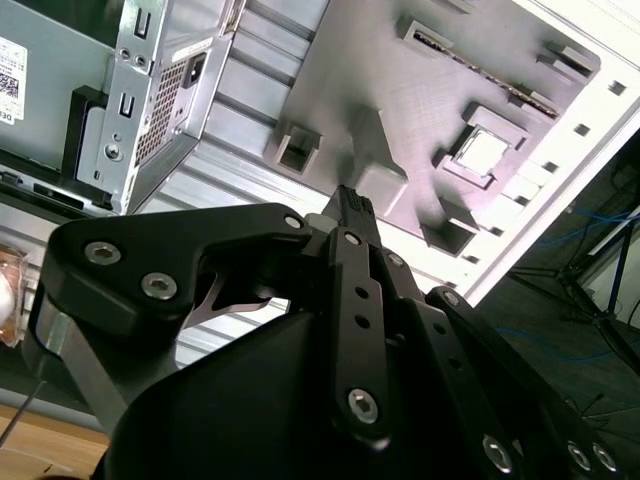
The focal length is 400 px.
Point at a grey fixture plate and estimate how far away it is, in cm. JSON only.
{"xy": [361, 64], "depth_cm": 32.5}
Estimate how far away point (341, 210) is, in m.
0.15
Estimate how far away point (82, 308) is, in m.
0.07
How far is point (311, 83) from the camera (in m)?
0.34
